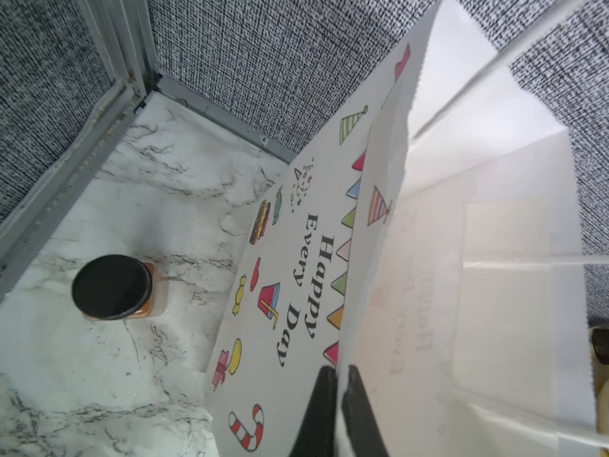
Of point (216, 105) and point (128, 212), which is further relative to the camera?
point (216, 105)

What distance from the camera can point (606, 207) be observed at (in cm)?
31.0

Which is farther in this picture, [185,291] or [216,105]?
[216,105]

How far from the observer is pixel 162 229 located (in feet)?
1.02

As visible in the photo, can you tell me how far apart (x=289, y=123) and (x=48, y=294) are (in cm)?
31.8

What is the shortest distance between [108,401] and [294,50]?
15.18 inches

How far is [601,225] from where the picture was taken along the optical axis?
0.34m

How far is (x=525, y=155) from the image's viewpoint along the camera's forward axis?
4.79 inches

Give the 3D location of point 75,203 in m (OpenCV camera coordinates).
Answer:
(-0.235, -0.024, 0.295)

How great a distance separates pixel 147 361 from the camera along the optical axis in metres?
0.28

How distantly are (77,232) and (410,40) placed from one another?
33.9 centimetres

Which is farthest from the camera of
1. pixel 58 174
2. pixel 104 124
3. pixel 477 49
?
pixel 104 124

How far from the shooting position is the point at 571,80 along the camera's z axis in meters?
0.22

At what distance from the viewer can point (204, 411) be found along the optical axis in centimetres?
28.1

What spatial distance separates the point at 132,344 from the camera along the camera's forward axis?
0.905ft

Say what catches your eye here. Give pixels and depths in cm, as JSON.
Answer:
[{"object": "spice jar", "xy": [112, 286], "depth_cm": 19.5}]

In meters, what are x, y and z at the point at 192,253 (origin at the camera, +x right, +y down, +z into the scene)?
(-0.128, 0.028, 0.315)

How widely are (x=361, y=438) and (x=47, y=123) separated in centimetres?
42.4
